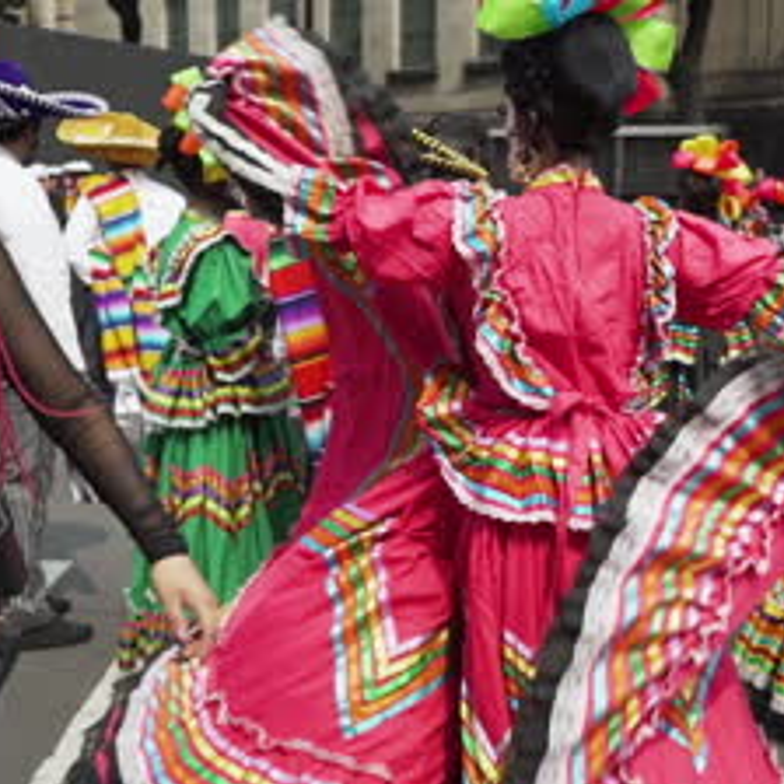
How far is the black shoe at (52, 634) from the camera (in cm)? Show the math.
Edge pixels: (19, 639), (93, 629)
Actual size across the view ≈ 28.7 cm
Size in the image = √((93 − 19)² + (639 − 629)²) = 75 px
Focal length ≈ 1430 px
Depth = focal length × actual size ÷ size in the image = 1430 × 28.7 ÷ 75 = 547.2 cm
